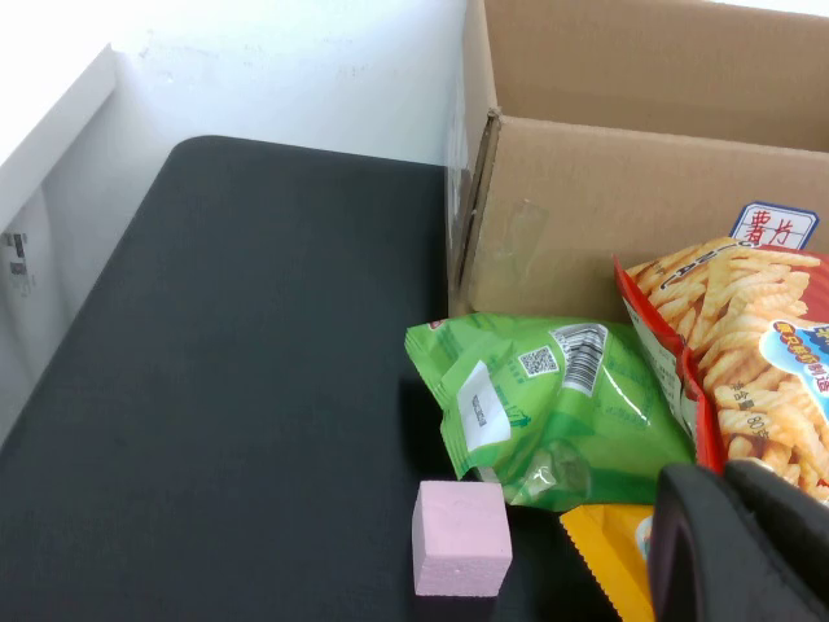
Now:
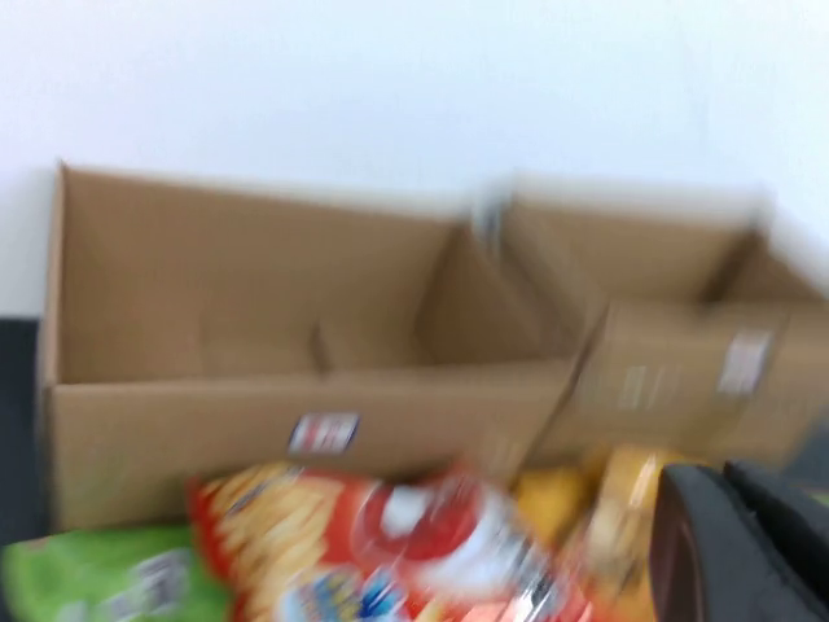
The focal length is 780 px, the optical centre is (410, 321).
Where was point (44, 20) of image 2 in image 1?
out of view
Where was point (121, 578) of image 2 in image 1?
[534, 338]
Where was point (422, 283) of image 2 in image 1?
out of view
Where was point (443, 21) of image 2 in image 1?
out of view
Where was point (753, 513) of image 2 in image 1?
on the gripper
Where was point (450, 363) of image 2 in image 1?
out of view
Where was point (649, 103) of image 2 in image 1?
out of view
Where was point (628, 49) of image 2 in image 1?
out of view
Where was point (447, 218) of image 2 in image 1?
out of view
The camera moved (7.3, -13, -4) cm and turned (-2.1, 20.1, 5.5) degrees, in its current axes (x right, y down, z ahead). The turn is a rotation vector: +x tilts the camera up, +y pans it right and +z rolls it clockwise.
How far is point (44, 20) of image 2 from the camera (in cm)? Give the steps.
In image 1: out of view, so can't triangulate
Estimated depth: about 48.5 cm
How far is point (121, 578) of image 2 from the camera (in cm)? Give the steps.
In image 1: (534, 338)
Lens distortion: small
Without the rotation = (534, 338) rotated by (2.1, -20.1, -5.5) degrees = (258, 310)
Parallax in y = 310 - 578 = -268 px
Pixels from centre = 310 - 321 = -11 px
Depth = (focal length * move down - pixels from centre * move ahead) / parallax = (780 * (-13) - (-11) * (-4)) / (-268) = (-10140 - 44) / (-268) = -10184 / (-268) = 38.0 cm
